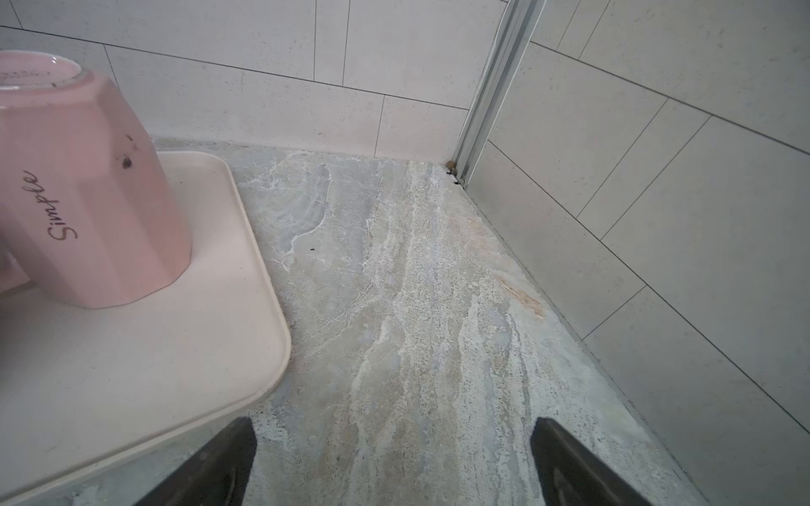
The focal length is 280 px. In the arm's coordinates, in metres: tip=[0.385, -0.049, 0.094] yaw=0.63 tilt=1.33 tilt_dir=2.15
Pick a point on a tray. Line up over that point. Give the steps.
Tray: pixel (114, 378)
Going straight down, the gripper lands at: (361, 499)
Gap right in the image ≈ -0.145 m
Gap up in the image ≈ 0.044 m
Image right, in the arm's axes = (cos(yaw), sin(yaw)) = (cos(0.63), sin(0.63)) = (0.808, 0.589)
Image up, in the arm's axes = (-sin(yaw), cos(yaw)) = (-0.589, 0.808)
Move = gap right × image right + gap up × image up = -0.145 × (0.808, 0.589) + 0.044 × (-0.589, 0.808) = (-0.143, -0.050) m
Target = tip + move = (0.385, -0.049) + (-0.143, -0.050) = (0.242, -0.099) m
Length of the move = √((-0.143)² + (-0.050)²) = 0.151 m
Lined up already (within 0.02 m)? 0.151 ≥ 0.02, so no
